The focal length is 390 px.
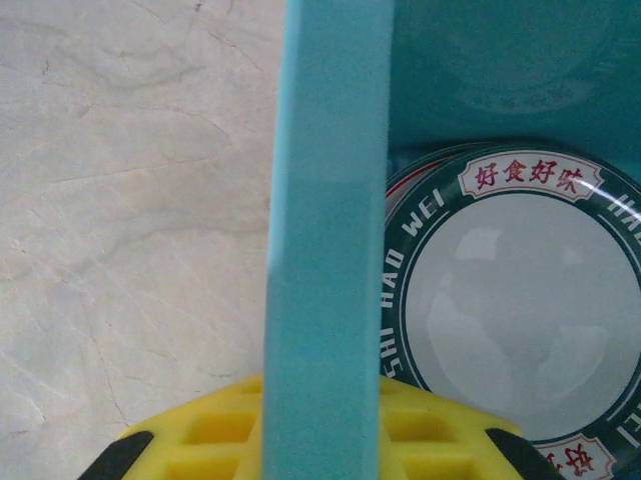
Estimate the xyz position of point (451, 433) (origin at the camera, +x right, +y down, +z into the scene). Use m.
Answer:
(0.023, 0.032, 0.065)

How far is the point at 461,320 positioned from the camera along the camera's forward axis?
217 millimetres

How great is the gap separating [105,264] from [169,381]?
0.083 m

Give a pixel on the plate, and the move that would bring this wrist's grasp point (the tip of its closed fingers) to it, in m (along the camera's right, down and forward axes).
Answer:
(522,320), offset (0.116, 0.009, 0.126)

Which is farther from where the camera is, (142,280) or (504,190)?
(142,280)

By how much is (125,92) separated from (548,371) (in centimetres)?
31.6

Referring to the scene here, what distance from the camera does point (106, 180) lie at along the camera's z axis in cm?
25.5

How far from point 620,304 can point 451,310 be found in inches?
3.76

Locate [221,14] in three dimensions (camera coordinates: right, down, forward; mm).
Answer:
(-68, -166, 284)

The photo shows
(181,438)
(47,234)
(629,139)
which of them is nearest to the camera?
(181,438)

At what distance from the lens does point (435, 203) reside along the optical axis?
211 mm

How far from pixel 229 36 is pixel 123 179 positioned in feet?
0.418

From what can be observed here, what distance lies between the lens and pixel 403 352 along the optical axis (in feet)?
0.669

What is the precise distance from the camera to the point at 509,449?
0.191 feet

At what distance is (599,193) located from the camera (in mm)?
214

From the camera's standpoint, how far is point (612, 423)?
0.672ft

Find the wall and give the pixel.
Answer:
[326,240]

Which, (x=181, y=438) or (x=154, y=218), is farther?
(x=154, y=218)

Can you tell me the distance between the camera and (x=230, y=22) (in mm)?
283
